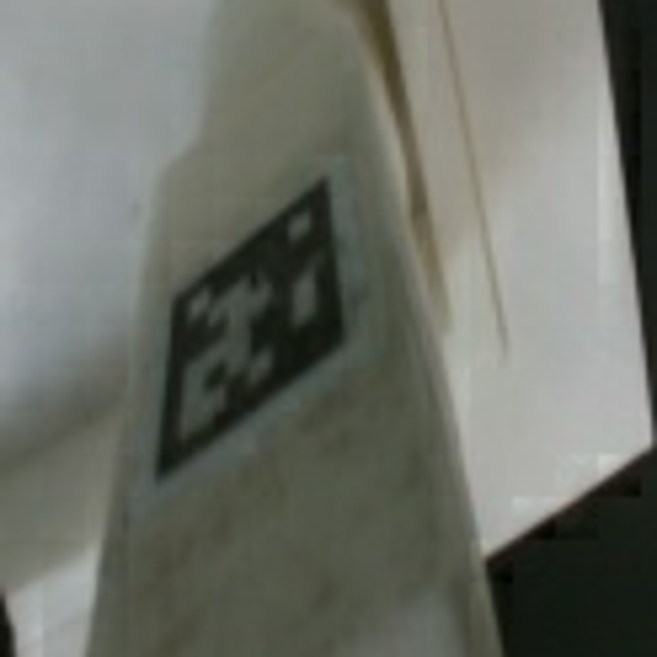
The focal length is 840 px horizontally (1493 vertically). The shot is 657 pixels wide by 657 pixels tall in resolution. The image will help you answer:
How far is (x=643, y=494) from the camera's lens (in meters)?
0.18

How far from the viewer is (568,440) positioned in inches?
5.45

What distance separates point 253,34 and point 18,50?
0.04 metres

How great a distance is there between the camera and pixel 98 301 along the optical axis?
0.508 feet

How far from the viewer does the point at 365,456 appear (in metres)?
0.07

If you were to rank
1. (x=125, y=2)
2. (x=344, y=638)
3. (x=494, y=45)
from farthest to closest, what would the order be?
1. (x=125, y=2)
2. (x=494, y=45)
3. (x=344, y=638)

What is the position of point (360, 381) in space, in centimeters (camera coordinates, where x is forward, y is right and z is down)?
(7.3, 0.3, 0.3)

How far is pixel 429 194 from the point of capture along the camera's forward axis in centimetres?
12.4

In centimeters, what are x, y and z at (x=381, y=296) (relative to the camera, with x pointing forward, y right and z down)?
(7.8, 0.5, -0.2)

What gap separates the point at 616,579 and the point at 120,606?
0.14m

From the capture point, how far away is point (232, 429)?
3.09 inches

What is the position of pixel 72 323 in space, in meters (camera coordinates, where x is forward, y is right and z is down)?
(0.156, -0.048, -0.001)

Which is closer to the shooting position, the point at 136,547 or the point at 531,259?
the point at 136,547

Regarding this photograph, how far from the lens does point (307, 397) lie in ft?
0.25

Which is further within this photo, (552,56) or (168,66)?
(168,66)

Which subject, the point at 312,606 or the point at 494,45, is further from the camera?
the point at 494,45

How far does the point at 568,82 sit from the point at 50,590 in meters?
0.10

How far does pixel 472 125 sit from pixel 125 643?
71mm

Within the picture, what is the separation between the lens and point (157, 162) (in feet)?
0.49

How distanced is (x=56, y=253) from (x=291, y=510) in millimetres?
96

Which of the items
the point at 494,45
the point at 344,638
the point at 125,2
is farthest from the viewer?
the point at 125,2

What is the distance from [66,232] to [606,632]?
0.12 meters

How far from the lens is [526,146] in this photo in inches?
4.85
